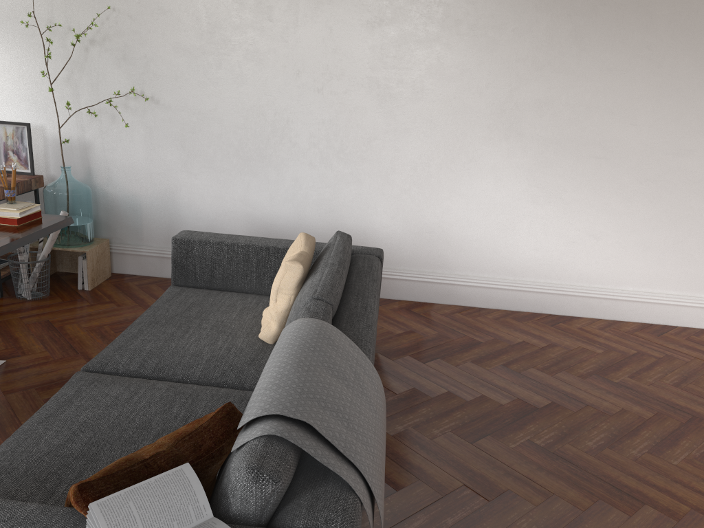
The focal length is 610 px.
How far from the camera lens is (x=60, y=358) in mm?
3386

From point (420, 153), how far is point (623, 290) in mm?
1839

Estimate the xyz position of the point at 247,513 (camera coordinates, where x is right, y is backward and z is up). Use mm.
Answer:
(-236, -1371, -532)

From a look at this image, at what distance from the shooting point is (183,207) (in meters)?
4.61

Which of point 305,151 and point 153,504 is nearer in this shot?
point 153,504

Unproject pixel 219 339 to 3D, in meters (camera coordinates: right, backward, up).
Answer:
(-0.62, -2.87, -0.29)

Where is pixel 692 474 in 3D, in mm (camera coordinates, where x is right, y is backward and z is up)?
(1556, -2784, -902)

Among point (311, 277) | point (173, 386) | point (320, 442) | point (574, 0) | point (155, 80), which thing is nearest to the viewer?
point (320, 442)

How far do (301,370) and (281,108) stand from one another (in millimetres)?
2992

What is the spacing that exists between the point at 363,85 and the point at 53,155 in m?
2.37

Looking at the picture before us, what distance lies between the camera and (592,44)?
160 inches

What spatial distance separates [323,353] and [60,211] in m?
3.11

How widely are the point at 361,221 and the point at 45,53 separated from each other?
243 cm

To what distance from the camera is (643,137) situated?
13.9ft

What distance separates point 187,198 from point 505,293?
98.9 inches

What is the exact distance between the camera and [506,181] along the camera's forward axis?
4.38 m

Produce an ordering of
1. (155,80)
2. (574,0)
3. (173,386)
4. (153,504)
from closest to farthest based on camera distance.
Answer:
1. (153,504)
2. (173,386)
3. (574,0)
4. (155,80)

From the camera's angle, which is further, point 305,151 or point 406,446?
point 305,151

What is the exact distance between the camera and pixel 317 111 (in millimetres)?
4323

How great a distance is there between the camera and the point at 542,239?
450cm

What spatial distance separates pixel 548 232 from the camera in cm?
448

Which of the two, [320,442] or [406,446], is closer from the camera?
[320,442]

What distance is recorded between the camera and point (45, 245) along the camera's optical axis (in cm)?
410
